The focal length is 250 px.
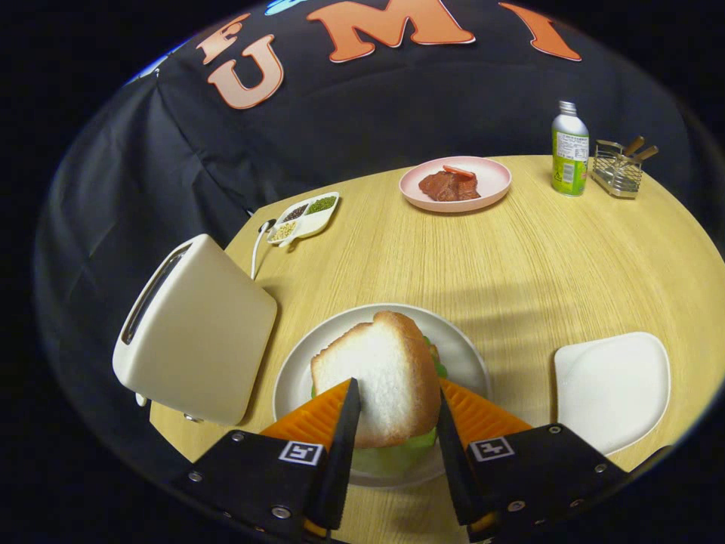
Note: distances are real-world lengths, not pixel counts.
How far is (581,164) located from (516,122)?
306 mm

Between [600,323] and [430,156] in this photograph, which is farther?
[430,156]

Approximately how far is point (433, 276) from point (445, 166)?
0.904 feet

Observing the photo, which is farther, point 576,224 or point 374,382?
point 576,224

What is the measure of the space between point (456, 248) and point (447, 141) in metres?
0.438

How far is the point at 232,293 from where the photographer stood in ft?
0.843

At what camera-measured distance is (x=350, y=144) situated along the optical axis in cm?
63.6

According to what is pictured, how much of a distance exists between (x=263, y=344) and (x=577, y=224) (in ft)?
1.557

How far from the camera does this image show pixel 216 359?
8.45 inches

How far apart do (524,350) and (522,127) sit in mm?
619

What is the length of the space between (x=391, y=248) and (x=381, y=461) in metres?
0.306

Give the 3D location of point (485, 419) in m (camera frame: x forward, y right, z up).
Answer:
(0.081, 0.052, -0.075)

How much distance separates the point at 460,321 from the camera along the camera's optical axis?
0.764 feet

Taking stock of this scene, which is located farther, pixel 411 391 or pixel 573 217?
pixel 573 217

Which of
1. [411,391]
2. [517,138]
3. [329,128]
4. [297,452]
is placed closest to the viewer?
[297,452]

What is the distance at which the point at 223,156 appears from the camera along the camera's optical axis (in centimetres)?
74.1

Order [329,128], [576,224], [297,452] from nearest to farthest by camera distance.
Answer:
1. [297,452]
2. [576,224]
3. [329,128]

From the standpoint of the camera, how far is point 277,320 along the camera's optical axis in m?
0.331

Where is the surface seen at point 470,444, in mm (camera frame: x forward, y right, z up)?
(59, 35, -69)

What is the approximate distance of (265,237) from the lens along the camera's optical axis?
0.546 metres

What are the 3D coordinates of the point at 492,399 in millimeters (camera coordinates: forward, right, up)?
(162, 107, -124)

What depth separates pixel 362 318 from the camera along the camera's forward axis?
0.254 meters

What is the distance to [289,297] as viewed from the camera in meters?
0.359
